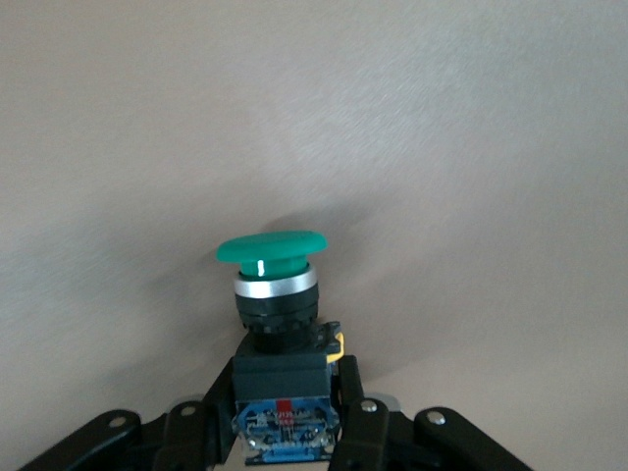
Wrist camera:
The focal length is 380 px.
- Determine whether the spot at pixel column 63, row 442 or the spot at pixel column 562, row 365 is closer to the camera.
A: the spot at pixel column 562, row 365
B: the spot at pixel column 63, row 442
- B
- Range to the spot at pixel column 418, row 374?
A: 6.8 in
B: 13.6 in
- A
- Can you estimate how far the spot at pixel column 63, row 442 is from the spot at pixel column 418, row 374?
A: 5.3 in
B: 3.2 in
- A
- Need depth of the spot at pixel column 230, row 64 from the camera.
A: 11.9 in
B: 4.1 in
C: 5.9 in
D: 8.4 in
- C
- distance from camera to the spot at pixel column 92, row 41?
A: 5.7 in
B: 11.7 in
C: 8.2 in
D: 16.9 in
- A
